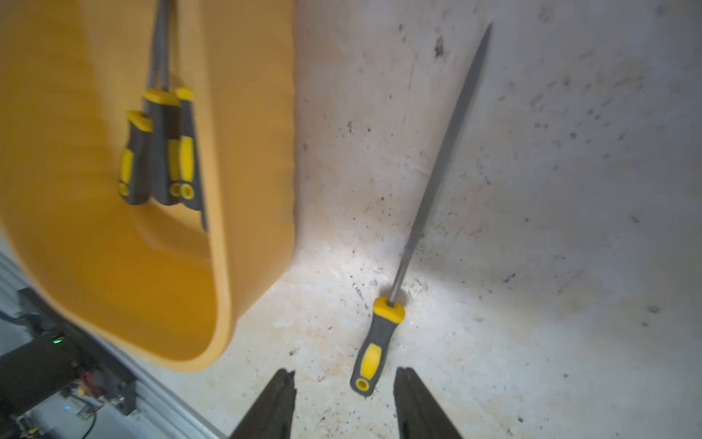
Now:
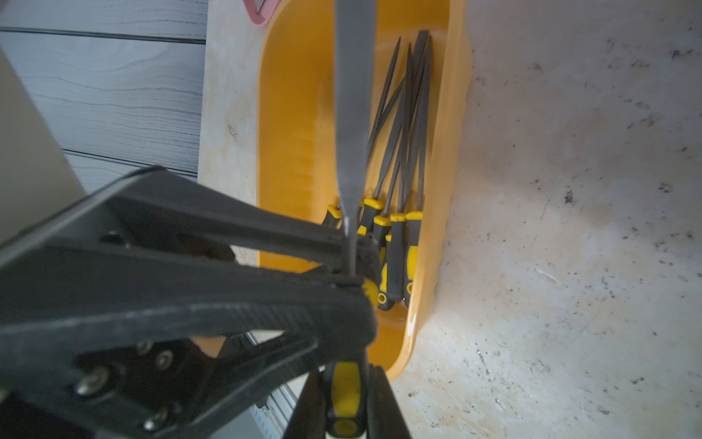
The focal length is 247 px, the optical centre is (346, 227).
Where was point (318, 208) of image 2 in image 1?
[124, 125]
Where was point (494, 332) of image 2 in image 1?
[368, 258]
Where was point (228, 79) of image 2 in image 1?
out of view
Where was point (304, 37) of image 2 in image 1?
out of view
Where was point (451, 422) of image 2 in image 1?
[336, 371]
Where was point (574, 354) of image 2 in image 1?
[451, 263]
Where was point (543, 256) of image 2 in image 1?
[413, 145]
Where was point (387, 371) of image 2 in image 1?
[208, 345]
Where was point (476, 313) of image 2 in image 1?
[347, 238]
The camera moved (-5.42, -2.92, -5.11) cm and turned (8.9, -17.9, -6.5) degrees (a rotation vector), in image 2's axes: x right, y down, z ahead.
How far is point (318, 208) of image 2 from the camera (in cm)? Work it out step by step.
Same point in image 1: (124, 125)
Lens distortion: small
Without the rotation = (124, 125) rotated by (-8.9, 17.9, 6.5) degrees = (250, 166)
Parallax in x = 250 - 318 = -68 px
Pixels from centre = 250 - 346 = -96 px
Depth = (focal length * move right - pixels from centre * move ahead) / parallax = (247 * (-5.42) - (-96) * (-5.11)) / (-68) = (-1338.74 - 490.56) / (-68) = -1829.3 / (-68) = 26.9 cm
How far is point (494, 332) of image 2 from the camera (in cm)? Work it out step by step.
Same point in image 1: (368, 258)
Lens distortion: small, but non-square pixels can throw off triangulation
Depth by eye ~ 17.3 cm
